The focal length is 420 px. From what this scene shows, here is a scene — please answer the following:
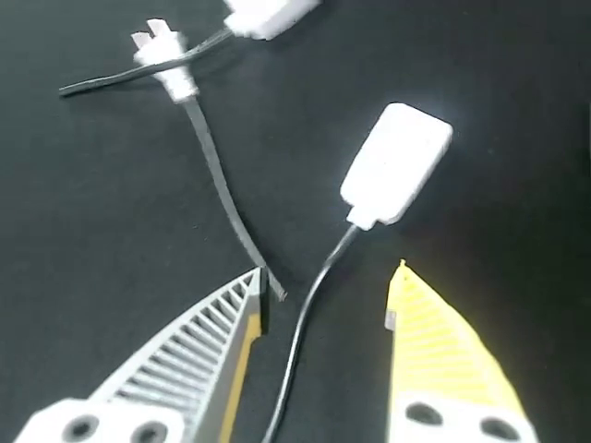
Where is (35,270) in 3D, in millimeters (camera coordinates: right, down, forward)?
(-152, 33, 257)

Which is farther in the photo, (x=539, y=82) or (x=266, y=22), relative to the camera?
(x=266, y=22)

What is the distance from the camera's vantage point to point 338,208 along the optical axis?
0.211 m

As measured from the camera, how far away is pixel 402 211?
0.616 feet

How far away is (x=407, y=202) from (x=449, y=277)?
40mm

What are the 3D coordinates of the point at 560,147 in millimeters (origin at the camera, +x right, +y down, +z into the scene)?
(122, -31, 188)

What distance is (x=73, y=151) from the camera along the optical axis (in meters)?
0.262

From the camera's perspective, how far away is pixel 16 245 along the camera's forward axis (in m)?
0.264

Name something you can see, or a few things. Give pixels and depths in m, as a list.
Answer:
- small white two-prong plug (162, 55): 0.253 m
- white oblong plastic socket (397, 161): 0.184 m

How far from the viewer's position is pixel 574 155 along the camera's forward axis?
18.6cm

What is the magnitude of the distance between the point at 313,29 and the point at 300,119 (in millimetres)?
52

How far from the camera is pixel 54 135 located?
10.54 inches

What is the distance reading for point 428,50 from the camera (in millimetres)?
211

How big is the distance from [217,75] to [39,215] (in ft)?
0.461

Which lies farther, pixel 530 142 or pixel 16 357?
pixel 16 357

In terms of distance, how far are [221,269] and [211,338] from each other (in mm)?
126

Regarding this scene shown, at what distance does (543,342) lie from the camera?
17.8 centimetres

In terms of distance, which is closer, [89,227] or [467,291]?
[467,291]
